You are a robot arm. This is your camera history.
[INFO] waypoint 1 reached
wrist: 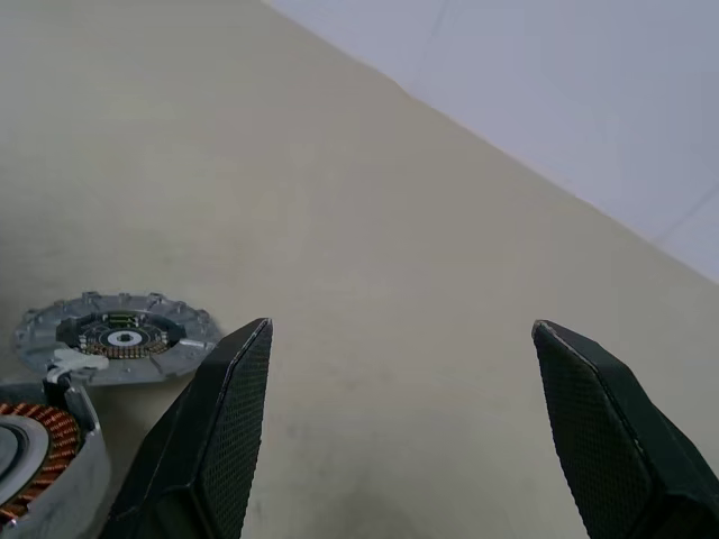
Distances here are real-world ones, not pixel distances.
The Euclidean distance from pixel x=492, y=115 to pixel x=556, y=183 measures 11.2 cm.
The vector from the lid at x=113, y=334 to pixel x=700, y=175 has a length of 52.8 cm.
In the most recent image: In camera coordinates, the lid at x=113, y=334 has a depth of 18.0 cm.
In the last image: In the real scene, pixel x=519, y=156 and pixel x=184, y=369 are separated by 47.4 cm, point to point.
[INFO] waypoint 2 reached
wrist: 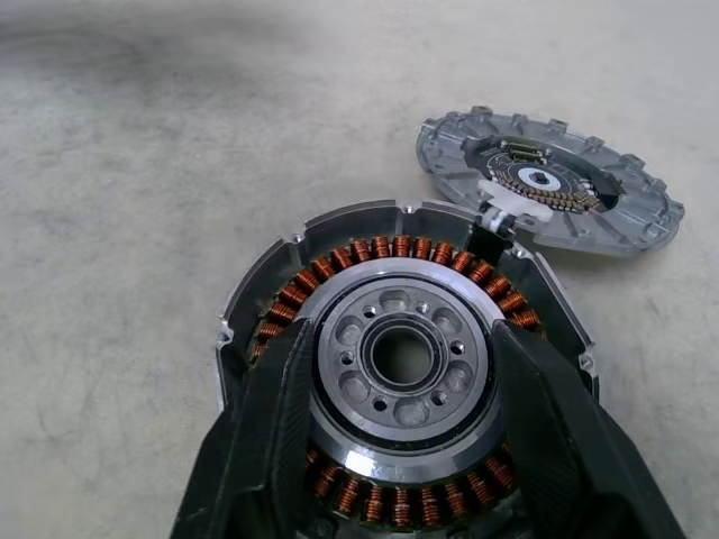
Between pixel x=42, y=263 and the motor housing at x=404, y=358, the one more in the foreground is the motor housing at x=404, y=358.
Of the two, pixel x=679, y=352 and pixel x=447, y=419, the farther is pixel x=679, y=352.
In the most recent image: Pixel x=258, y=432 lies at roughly 6.5 cm from the camera.
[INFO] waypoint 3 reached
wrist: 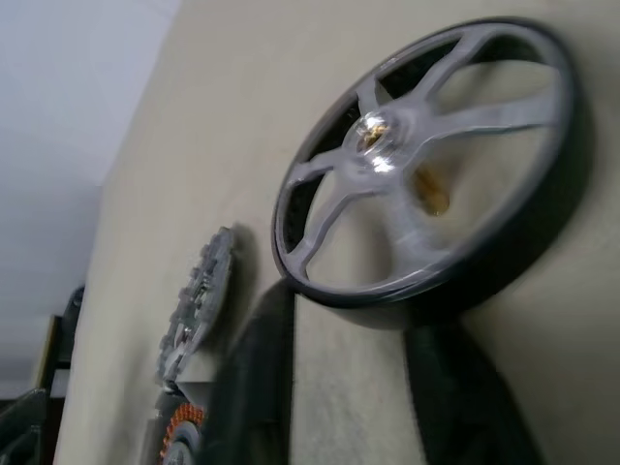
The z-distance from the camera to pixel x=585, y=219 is 7.6 cm.
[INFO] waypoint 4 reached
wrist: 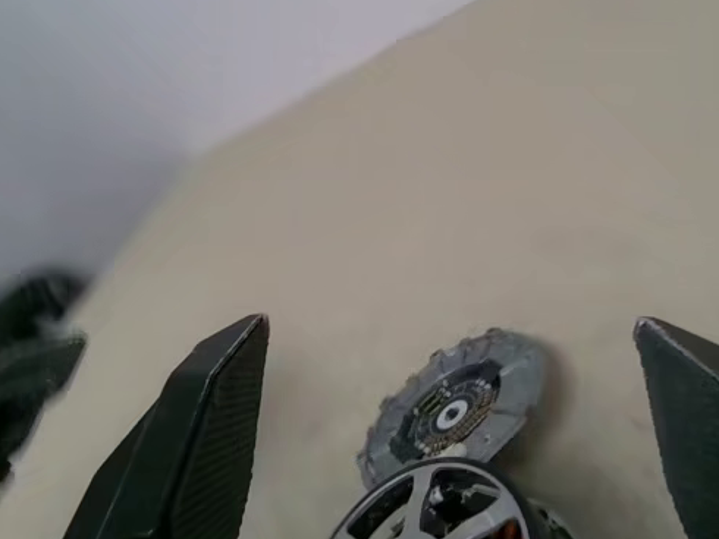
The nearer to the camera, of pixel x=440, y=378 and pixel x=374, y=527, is pixel x=374, y=527.
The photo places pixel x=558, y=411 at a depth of 22.3 cm.
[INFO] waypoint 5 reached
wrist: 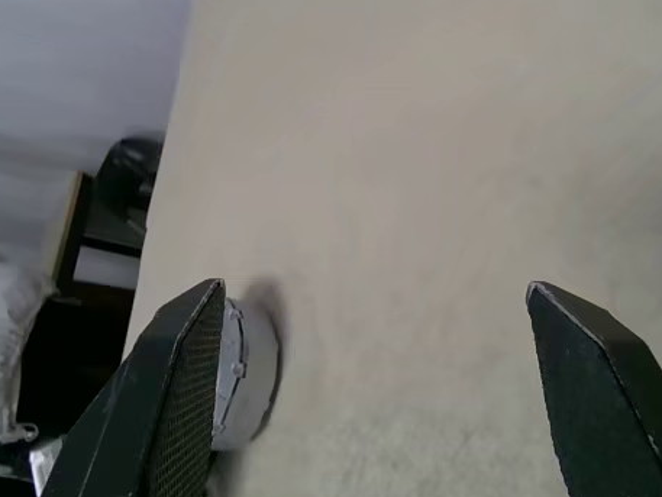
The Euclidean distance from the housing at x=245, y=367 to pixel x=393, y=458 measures 11.1 cm.
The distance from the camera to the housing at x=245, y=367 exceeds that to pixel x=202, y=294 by 23.0 cm.
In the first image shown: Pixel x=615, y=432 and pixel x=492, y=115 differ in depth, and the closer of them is pixel x=615, y=432.
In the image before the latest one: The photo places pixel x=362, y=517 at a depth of 19.1 cm.
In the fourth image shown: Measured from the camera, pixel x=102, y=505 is 6.7 cm away.
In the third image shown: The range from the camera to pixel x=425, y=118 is 8.4 cm.
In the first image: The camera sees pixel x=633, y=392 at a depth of 7.3 cm.
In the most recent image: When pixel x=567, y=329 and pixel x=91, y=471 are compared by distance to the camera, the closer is pixel x=91, y=471.
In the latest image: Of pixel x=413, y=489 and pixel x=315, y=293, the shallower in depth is pixel x=413, y=489.
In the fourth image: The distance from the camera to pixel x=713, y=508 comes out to 7.6 cm.
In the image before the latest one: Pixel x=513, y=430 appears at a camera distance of 20.1 cm.
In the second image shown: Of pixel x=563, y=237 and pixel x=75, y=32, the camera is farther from pixel x=75, y=32.
